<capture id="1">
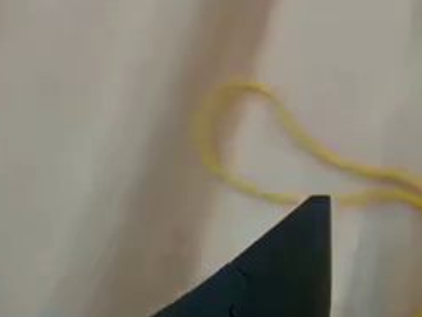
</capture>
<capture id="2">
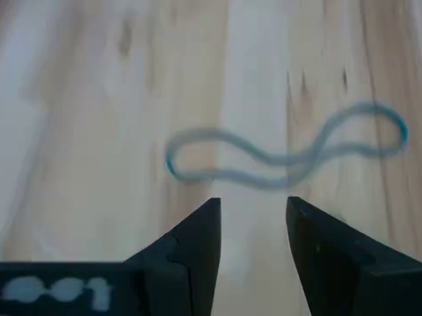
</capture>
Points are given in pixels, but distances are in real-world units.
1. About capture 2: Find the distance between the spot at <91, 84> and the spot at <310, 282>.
20.2 cm
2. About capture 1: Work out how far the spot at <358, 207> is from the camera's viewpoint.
15.6 cm
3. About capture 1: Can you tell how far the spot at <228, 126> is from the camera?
17.5 cm
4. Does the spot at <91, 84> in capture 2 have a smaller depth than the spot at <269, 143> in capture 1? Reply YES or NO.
NO
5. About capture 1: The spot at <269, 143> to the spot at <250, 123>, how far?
0.9 cm
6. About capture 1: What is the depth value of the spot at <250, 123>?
17.2 cm
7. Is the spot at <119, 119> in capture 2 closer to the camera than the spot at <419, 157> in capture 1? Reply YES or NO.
NO
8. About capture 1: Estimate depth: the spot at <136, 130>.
18.5 cm
